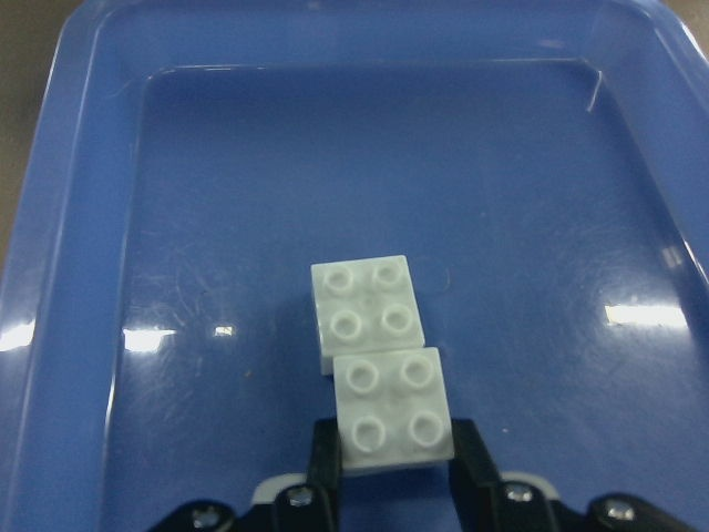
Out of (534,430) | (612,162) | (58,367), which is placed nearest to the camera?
(58,367)

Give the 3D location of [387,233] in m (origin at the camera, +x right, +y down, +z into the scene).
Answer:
(0.012, -0.013, 0.203)

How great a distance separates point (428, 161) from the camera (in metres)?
0.222

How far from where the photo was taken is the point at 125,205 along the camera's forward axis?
0.655ft

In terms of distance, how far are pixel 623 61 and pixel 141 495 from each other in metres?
0.269

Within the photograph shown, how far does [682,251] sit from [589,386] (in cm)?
7.6

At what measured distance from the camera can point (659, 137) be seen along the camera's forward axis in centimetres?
22.4

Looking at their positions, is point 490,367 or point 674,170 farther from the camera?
point 674,170

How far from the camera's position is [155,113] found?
0.224 m

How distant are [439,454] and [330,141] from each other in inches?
5.48

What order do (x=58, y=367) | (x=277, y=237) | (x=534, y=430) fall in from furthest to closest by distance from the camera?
(x=277, y=237) > (x=534, y=430) > (x=58, y=367)

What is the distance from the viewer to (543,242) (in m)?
0.206

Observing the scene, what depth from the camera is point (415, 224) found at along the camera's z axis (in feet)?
0.675

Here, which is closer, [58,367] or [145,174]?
[58,367]

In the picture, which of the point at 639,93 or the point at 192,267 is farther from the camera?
the point at 639,93

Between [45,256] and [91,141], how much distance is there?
0.177 feet

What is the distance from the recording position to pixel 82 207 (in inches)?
6.93

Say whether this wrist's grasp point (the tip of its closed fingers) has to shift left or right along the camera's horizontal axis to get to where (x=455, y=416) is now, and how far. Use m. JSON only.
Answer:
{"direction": "right", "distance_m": 0.021}

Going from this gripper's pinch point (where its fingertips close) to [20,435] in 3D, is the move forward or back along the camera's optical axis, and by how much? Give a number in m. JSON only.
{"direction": "back", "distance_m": 0.028}

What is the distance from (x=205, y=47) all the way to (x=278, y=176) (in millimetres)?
75

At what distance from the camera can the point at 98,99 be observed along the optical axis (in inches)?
7.83

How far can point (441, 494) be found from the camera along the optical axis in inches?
6.22

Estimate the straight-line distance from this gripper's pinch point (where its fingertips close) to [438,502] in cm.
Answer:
2.0

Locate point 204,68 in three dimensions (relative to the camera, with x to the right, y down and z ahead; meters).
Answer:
(-0.071, -0.092, 0.238)

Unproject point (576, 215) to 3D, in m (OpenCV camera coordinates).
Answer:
(0.091, -0.021, 0.213)

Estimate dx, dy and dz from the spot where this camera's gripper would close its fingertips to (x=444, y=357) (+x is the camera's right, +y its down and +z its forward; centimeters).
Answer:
(1.9, -2.6, 2.0)

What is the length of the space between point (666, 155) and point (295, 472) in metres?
0.198
